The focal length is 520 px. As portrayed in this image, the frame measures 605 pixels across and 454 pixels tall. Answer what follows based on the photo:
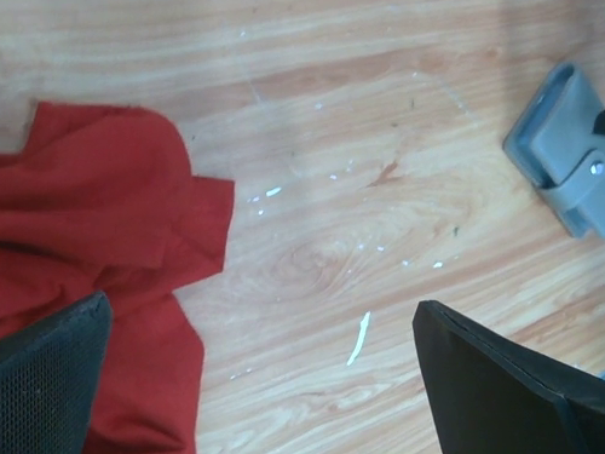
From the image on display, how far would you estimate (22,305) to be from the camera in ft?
0.643

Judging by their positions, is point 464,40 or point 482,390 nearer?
point 482,390

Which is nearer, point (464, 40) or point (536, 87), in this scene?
point (464, 40)

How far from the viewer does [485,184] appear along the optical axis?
356 millimetres

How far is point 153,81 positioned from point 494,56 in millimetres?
223

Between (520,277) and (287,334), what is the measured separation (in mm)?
183

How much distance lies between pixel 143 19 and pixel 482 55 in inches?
8.43

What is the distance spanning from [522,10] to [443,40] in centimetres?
7.0

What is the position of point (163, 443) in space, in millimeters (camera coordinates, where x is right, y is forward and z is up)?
(-69, 251, -107)

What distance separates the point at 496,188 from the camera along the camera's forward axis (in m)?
0.361

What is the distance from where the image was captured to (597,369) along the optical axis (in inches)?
16.86

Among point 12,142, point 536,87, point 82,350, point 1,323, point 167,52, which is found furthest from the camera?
point 536,87

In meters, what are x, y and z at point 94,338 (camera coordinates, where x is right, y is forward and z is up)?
(-0.054, 0.132, -0.029)

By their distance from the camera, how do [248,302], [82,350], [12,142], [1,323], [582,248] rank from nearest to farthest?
1. [82,350]
2. [1,323]
3. [12,142]
4. [248,302]
5. [582,248]

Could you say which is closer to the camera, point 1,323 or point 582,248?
point 1,323

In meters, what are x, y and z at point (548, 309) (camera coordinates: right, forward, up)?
(0.180, 0.395, -0.061)

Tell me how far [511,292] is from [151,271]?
0.255m

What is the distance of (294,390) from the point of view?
304mm

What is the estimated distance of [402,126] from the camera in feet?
1.055

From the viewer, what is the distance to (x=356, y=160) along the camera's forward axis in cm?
30.9

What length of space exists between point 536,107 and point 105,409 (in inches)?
12.70

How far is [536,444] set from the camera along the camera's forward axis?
0.086m

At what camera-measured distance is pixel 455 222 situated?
0.347 meters
